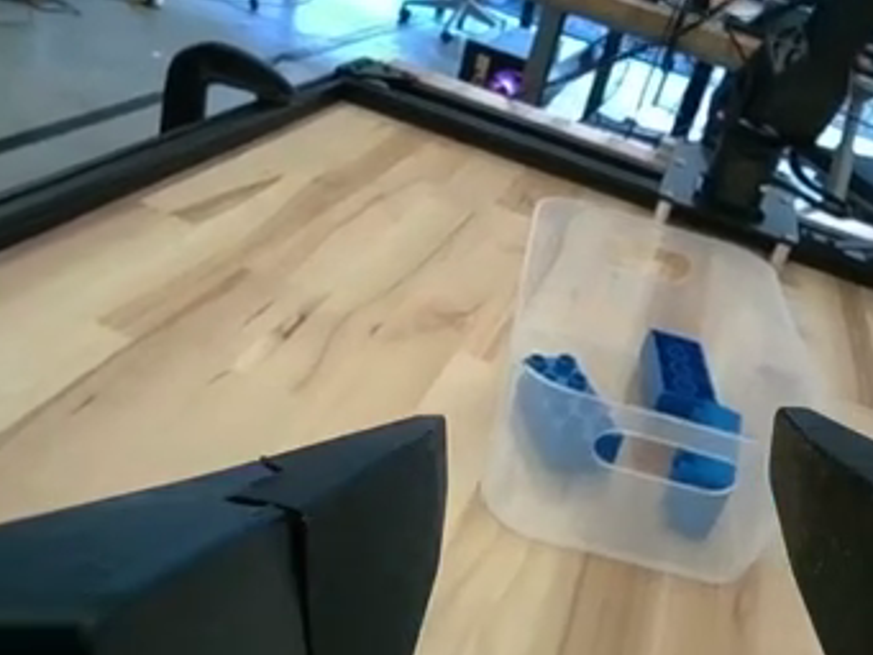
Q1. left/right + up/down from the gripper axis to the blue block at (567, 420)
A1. Right 0.002 m and down 0.096 m.

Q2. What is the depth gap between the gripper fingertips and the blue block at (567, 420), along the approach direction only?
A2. 0.189 m.

